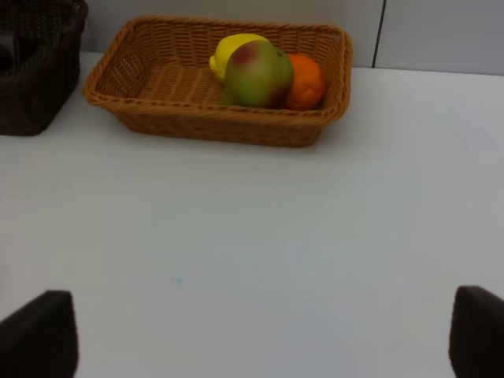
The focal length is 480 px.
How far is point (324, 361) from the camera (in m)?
0.40
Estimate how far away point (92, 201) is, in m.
0.52
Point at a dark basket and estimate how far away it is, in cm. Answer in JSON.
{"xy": [35, 88], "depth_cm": 56.1}
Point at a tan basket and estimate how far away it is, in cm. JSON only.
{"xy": [153, 79], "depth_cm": 66.3}
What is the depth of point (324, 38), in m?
0.63
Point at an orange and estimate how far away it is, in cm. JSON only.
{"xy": [305, 94], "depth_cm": 56.4}
